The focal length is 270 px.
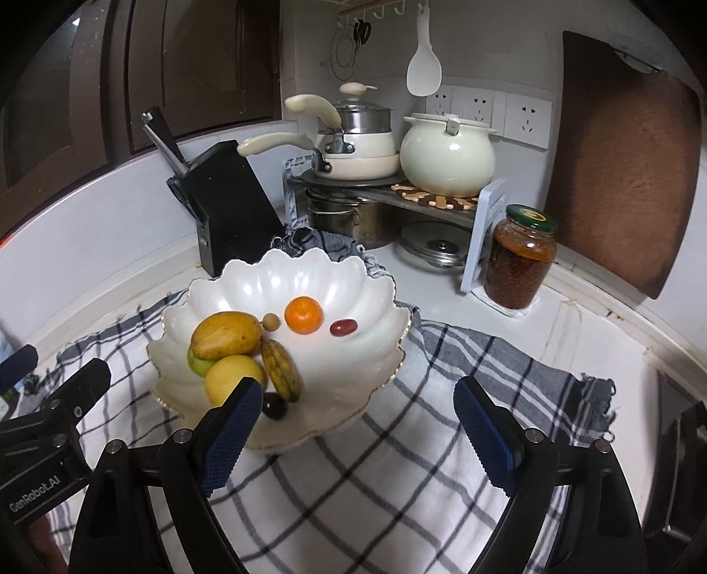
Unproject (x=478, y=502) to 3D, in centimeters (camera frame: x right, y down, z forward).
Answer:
(10.6, 17.5, 17.5)

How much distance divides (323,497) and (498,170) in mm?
551

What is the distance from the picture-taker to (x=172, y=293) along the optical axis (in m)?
0.415

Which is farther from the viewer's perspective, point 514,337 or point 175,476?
point 514,337

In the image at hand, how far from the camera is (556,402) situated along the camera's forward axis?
243 mm

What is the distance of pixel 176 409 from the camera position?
0.605 feet

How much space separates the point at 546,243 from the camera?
30.6 centimetres

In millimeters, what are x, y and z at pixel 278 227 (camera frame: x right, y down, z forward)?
(-149, -143, 484)

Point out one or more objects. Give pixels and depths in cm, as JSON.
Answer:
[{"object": "jar", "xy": [520, 258], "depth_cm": 32.2}, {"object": "mango", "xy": [226, 334], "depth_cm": 23.7}]

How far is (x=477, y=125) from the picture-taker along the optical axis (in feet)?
1.000

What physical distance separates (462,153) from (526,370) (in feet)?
0.999

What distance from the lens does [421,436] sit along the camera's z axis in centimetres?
23.5

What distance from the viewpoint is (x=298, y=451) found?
0.223 metres

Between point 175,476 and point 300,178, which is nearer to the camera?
point 175,476

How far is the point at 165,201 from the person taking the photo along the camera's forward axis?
15.49 inches

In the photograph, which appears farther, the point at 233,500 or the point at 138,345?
the point at 138,345

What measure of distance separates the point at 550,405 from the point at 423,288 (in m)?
0.261

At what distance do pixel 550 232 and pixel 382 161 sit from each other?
29.9 centimetres
